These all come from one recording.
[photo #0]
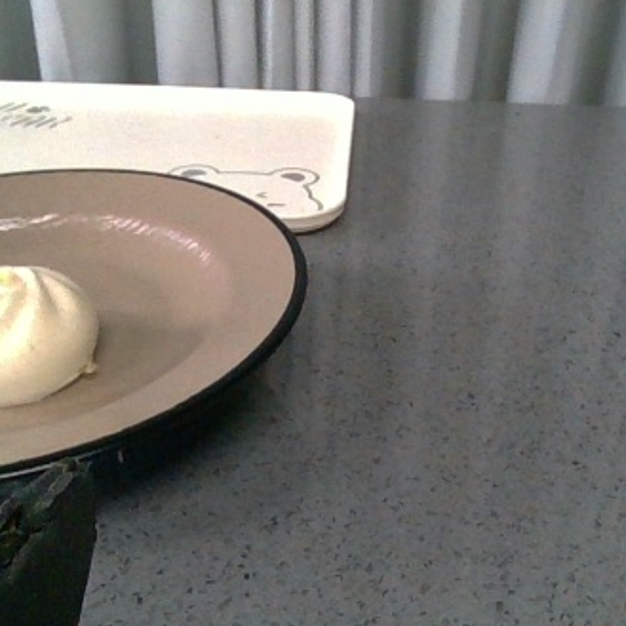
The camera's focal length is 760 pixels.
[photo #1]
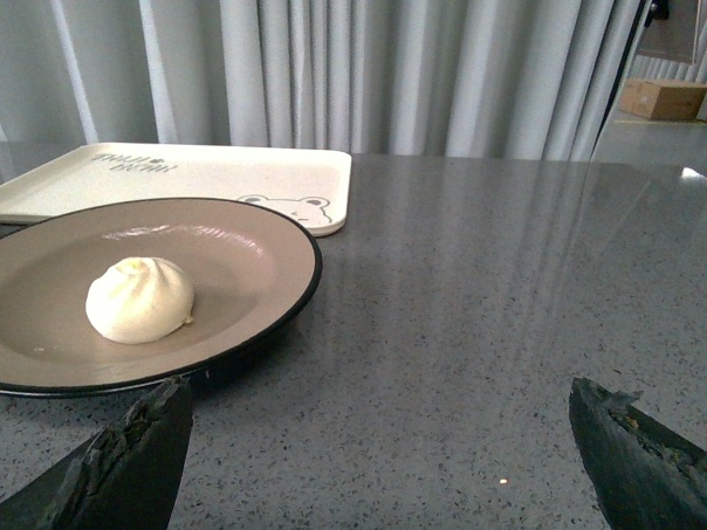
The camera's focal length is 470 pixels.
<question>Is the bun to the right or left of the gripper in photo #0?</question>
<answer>left</answer>
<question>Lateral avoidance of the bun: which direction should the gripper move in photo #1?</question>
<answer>right</answer>
